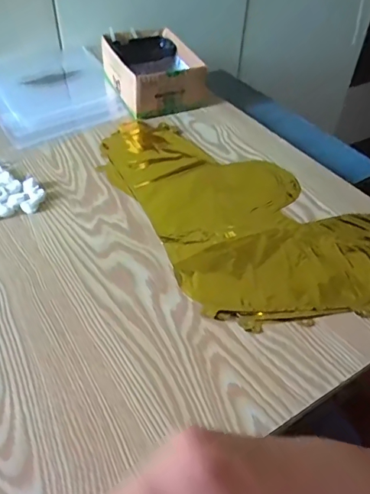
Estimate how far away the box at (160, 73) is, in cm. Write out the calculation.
Endpoints: (103, 68), (208, 68)
Actual size ≈ 17.8 cm
Size in pixels = 208 - 103 = 105 px
Focal length ≈ 430 px
Distance from the camera = focal length * actual size / size in pixels = 430 * 17.8 / 105 = 72.9 cm
